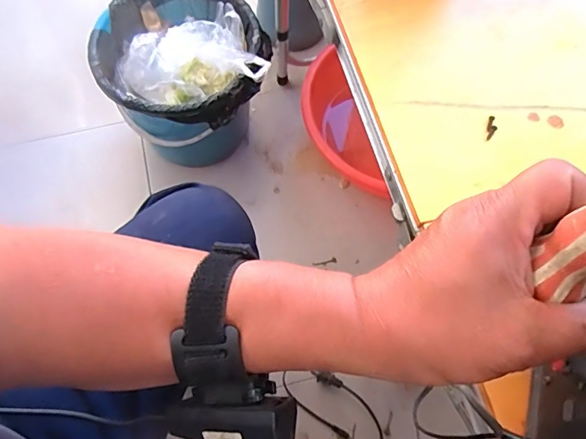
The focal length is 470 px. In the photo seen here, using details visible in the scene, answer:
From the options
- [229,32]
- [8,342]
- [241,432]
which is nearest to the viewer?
[8,342]

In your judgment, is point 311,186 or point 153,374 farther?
point 311,186

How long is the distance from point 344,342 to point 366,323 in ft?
0.045

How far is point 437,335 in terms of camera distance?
21.0 cm

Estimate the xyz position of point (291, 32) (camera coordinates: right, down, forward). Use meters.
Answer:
(-0.003, -0.404, 1.014)

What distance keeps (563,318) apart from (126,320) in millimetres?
202

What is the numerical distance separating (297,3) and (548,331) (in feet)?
2.976

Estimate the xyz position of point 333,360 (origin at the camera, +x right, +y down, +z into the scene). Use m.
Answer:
(0.019, 0.068, 0.227)

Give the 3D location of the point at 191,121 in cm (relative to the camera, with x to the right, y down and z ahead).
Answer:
(-17.0, -16.4, 78.3)

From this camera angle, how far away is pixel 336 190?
957mm

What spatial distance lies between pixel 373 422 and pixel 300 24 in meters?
0.795

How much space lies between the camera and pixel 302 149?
3.249 feet

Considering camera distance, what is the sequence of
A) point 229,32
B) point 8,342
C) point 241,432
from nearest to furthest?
point 8,342, point 241,432, point 229,32

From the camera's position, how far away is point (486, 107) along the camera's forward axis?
38.6 cm

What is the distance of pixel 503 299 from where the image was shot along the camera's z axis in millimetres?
205

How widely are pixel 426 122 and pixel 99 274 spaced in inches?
10.83

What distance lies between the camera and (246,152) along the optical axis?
3.232ft

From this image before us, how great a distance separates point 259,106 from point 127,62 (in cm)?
30.3

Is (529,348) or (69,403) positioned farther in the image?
(69,403)

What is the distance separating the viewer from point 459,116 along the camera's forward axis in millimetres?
385

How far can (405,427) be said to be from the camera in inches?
30.90

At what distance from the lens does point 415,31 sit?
0.415m

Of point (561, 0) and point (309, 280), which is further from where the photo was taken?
point (561, 0)
